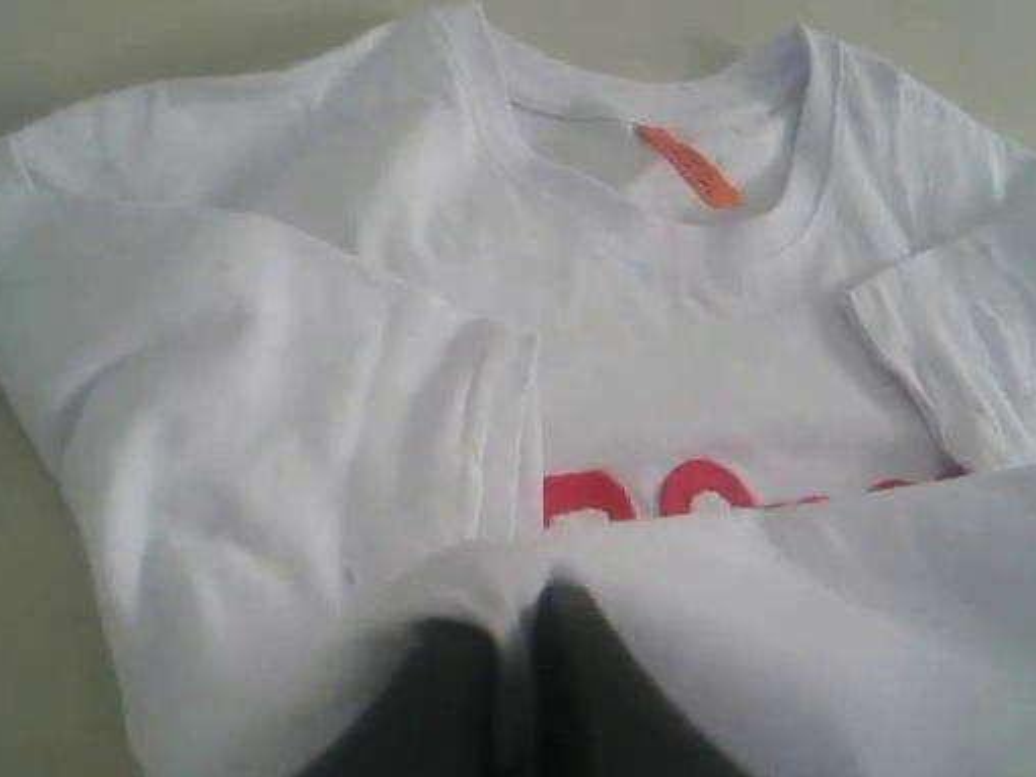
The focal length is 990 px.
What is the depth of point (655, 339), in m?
0.347
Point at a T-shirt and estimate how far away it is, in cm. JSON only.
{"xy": [260, 303], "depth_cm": 28.5}
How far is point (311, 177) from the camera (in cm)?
30.6
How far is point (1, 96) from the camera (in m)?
0.275
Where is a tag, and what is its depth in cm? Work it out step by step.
Position in the image: (688, 161)
Endpoints: (649, 127), (734, 207)
Size in pixels = √((734 - 649)² + (207 - 127)²) = 117 px
Physical size ≈ 4.5 cm
Distance = focal length · physical size / size in pixels = 990 · 4.5 / 117 = 38.1 cm
